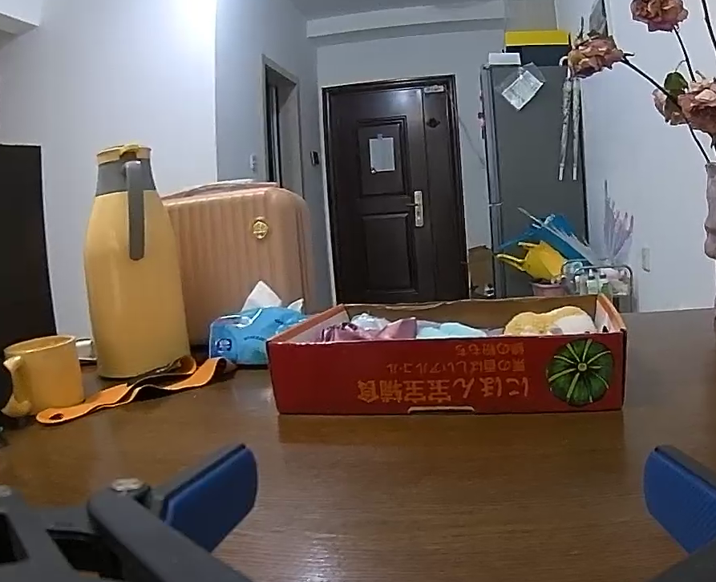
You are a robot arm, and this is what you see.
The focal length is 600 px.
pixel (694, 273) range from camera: 1.53m.
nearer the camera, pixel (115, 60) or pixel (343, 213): Pixel (115, 60).
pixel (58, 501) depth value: 0.39m.
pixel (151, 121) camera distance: 3.15m.
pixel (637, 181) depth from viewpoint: 2.09m.
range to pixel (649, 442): 0.40m.
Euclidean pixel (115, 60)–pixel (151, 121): 0.50m.
